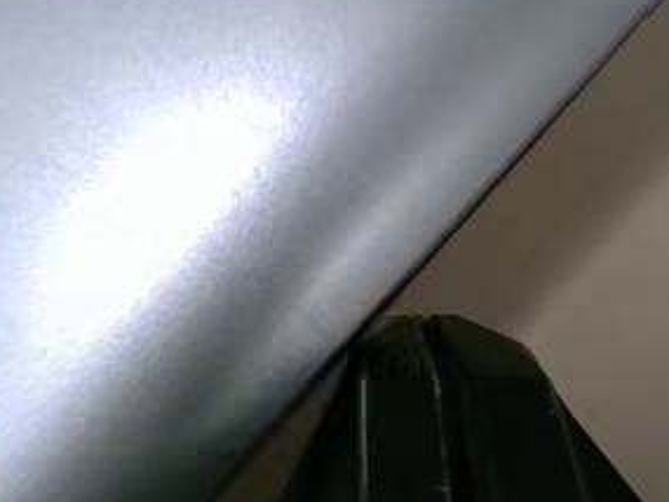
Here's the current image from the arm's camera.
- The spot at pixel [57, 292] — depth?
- Approx. 3.2 in
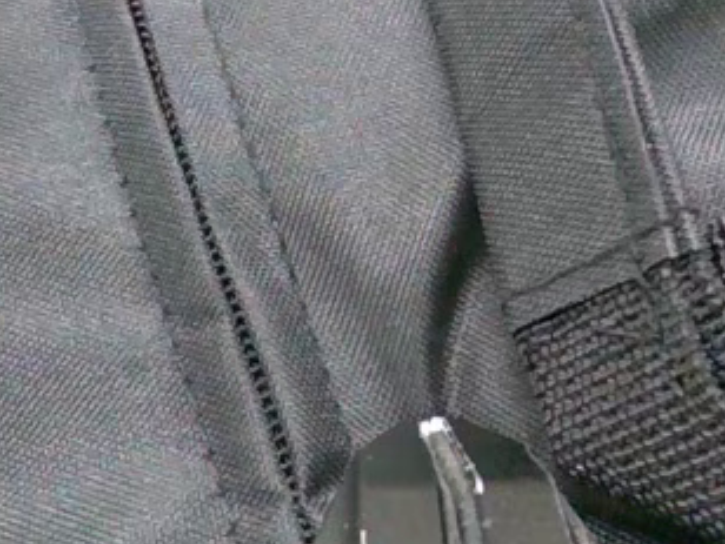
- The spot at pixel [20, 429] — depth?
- Approx. 4.2 in
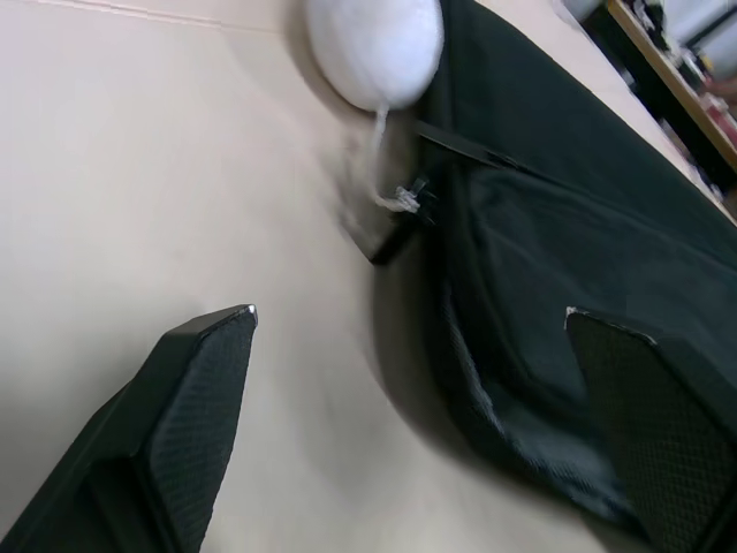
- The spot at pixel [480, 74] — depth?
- Approx. 8.0 in
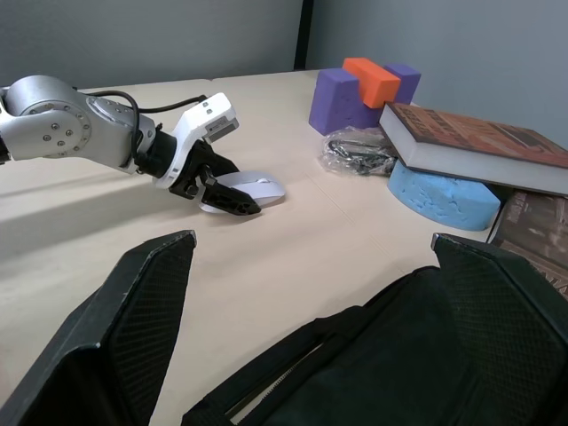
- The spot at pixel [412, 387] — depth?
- Approx. 9.3 in
